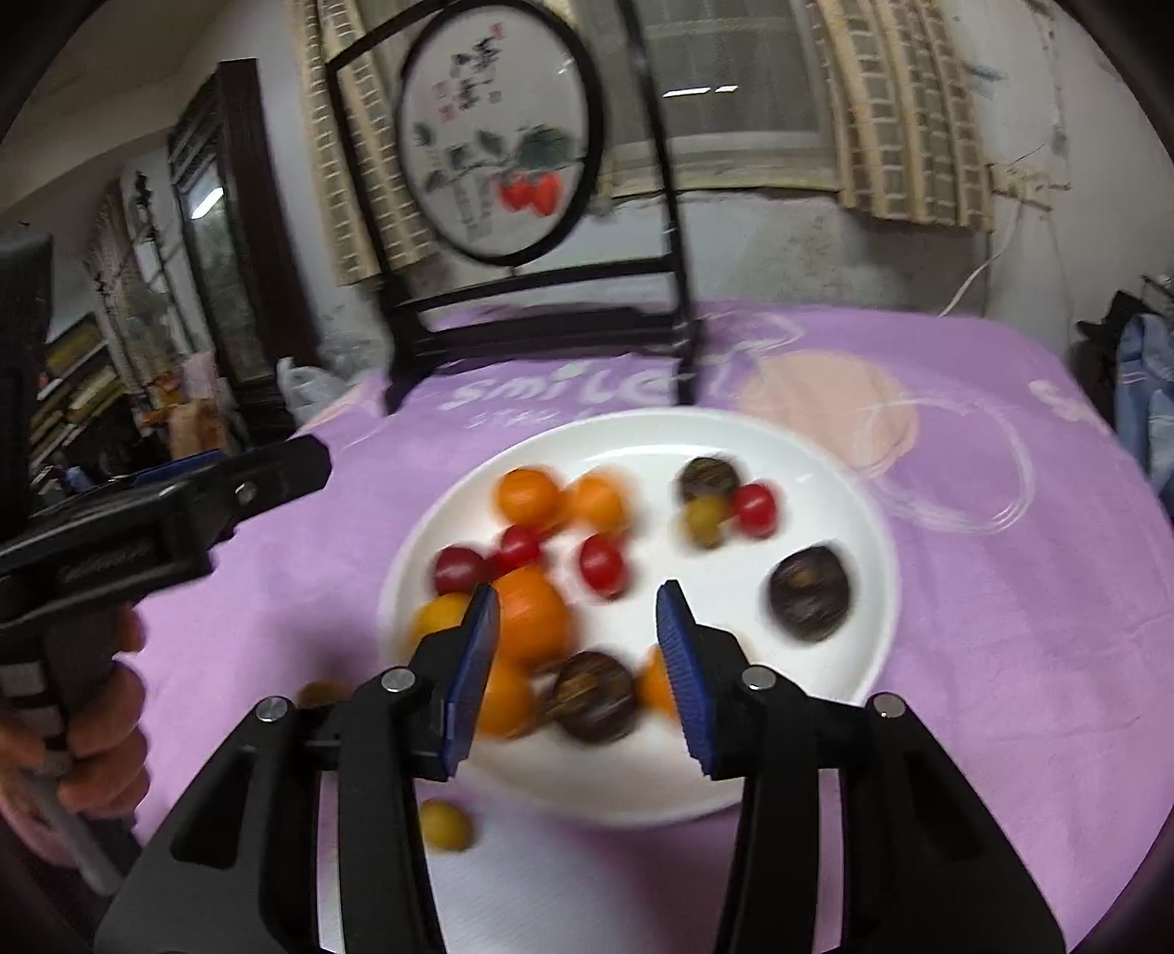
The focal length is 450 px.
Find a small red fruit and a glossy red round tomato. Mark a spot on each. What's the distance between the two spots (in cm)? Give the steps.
Small red fruit: pixel (519, 548), depth ≈ 22.9 cm
Glossy red round tomato: pixel (601, 561), depth ≈ 21.4 cm
Difference across the image ≈ 4.1 cm
Depth difference = 22.9 - 21.4 = 1.5 cm
Total distance = √(difference across the image² + depth difference²) = √(4.1² + 1.5²) = 4.4 cm
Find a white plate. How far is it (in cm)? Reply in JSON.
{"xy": [642, 780], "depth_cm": 14.2}
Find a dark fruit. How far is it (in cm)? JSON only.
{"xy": [808, 591], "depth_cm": 17.2}
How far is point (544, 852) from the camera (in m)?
0.13
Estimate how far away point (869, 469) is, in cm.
25.2
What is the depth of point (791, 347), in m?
0.39
